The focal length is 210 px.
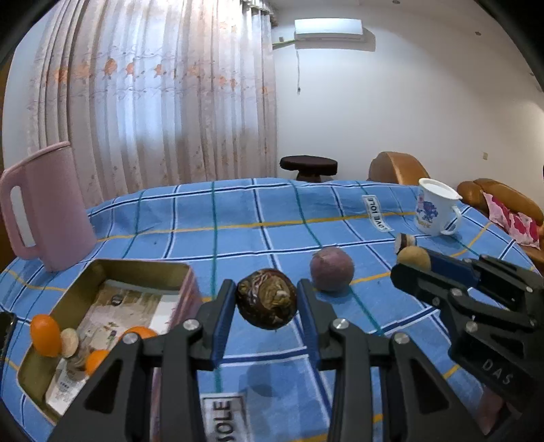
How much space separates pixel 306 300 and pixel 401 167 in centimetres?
143.0

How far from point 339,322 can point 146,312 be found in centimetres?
20.3

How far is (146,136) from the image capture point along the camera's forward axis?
957 mm

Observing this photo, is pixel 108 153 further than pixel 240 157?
No

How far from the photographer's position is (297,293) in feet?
0.376

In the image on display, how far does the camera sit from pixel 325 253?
214mm

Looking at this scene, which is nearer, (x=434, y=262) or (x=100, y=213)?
(x=434, y=262)

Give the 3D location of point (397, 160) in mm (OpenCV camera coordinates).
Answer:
(912, -497, 1169)

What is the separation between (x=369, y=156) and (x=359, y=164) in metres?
0.164

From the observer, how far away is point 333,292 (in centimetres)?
22.2

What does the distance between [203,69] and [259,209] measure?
1.402 metres

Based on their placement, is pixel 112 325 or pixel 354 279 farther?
pixel 354 279

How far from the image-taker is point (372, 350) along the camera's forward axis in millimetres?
64

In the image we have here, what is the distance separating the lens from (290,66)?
6.337 ft

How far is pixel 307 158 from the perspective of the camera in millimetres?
2156

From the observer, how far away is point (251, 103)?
1.789m

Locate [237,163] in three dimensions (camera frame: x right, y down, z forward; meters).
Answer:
(-0.267, -0.632, 1.821)
